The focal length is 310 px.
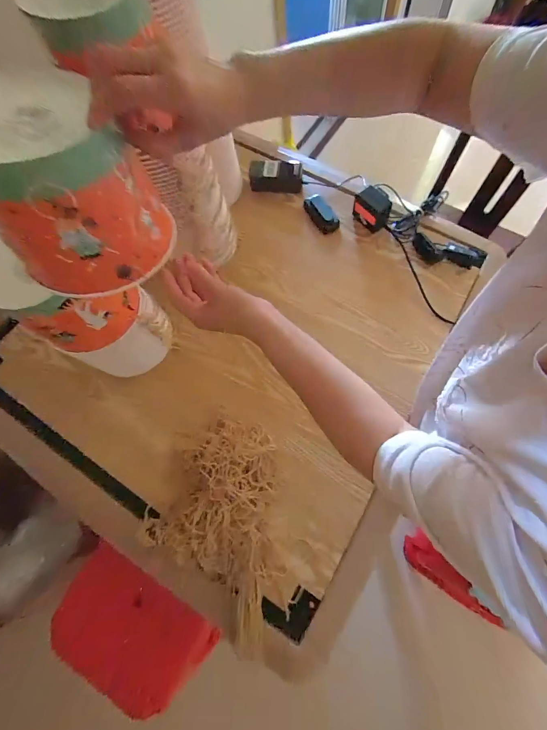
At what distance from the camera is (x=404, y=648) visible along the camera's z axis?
0.57 m

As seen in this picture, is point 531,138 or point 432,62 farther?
point 432,62

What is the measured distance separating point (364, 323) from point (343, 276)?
0.396 feet

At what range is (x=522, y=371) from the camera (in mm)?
253

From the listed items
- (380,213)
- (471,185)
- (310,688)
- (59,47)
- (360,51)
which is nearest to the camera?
(360,51)

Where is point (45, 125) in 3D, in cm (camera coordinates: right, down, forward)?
(-17.7, -19.0, 24.4)

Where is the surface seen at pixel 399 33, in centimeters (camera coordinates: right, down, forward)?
(11.9, -31.4, 25.7)

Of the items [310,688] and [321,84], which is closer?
[321,84]

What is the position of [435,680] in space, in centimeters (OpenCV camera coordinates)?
(25.9, 49.0, 52.4)

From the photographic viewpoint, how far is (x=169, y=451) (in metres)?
0.62

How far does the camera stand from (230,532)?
1.764ft

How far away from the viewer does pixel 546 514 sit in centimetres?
18.1

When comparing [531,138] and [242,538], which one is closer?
[531,138]

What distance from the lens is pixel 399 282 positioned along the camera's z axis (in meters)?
0.66

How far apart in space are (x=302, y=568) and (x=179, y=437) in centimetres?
30.9

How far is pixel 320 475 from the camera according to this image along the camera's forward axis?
0.58 meters

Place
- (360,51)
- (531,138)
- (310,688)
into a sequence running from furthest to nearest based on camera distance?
(310,688) → (360,51) → (531,138)

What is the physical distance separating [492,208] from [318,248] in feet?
2.62

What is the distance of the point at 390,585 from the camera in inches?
26.02

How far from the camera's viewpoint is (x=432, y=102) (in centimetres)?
29.2

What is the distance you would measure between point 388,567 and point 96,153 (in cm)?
83.5

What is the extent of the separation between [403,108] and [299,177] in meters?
0.49

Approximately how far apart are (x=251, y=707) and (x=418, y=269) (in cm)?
81.1
